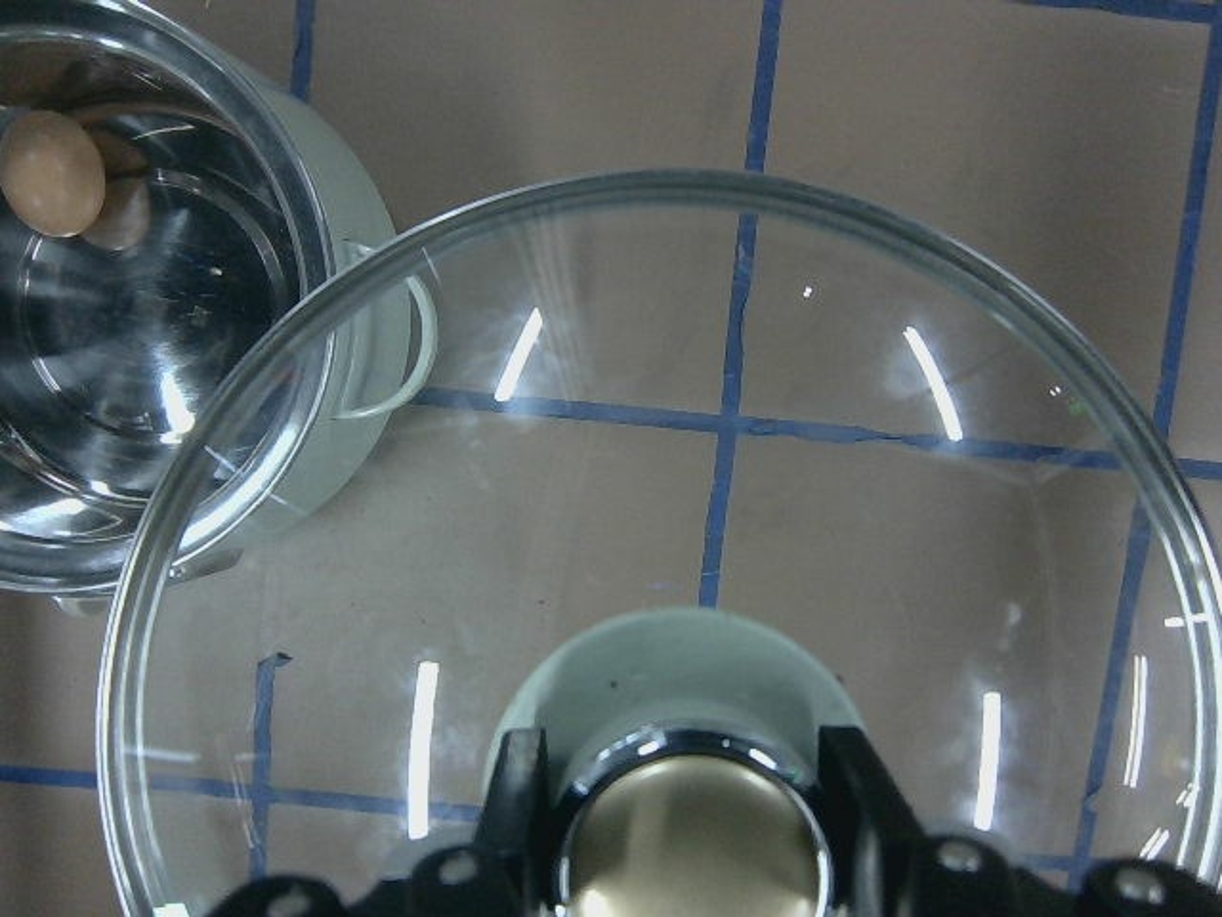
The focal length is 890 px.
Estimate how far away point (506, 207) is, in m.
0.190
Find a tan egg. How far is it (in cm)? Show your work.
Location: (52, 176)
Edges: (52, 113), (52, 235)
Size in the image = 235 - 113 = 122 px
True size ≈ 5.5 cm
Depth = focal length × true size / size in the image = 890 × 5.5 / 122 = 40.1 cm
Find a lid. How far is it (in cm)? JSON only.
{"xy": [749, 396], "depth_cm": 48.1}
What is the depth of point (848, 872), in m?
0.135
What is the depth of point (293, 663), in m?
0.499
